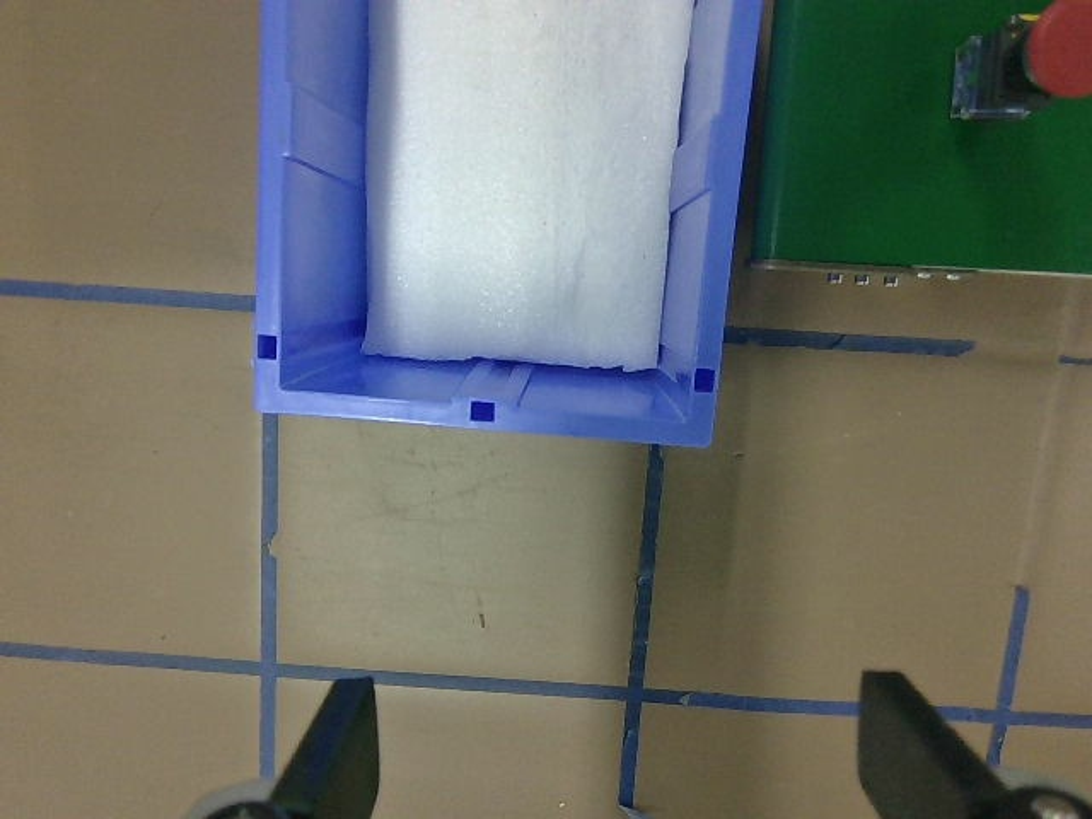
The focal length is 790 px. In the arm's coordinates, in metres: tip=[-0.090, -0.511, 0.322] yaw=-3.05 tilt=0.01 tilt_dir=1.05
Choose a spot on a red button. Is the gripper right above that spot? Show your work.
Red button: at (1060, 41)
Spot straight below the gripper: (579, 439)
Offset right in the picture ~ 0.185 m
Offset up in the picture ~ 0.179 m
Picture right, in the arm's axes = (cos(yaw), sin(yaw)) = (cos(-3.05), sin(-3.05)) = (-0.996, -0.091)
Picture up, in the arm's axes = (-sin(yaw), cos(yaw)) = (0.091, -0.996)
Move = offset right * picture right + offset up * picture up = 0.185 * (-0.996, -0.091) + 0.179 * (0.091, -0.996) = (-0.168, -0.195) m
Goal = tip + move = (-0.090, -0.511) + (-0.168, -0.195) = (-0.258, -0.706) m
Length of the move = sqrt((-0.168)**2 + (-0.195)**2) = 0.257 m
Lined up (within 0.02 m)? 0.257 >= 0.02, so no
